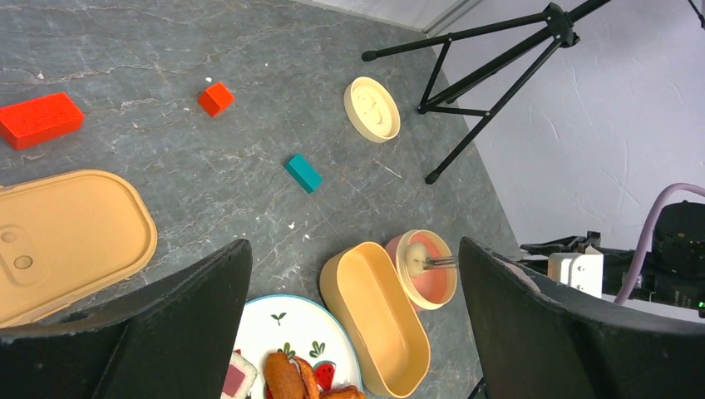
The depth at the pale rice ball at <414, 254> is 52.5 cm.
From the viewpoint of this photo, the round pink bowl at <436, 289> is 54.1 cm away.
Along the camera's viewing axis, the spot at <4, 187> is 27.2 cm out.
Of the spot at <176, 291> and the spot at <426, 318>, the camera is closer to the spot at <176, 291>.
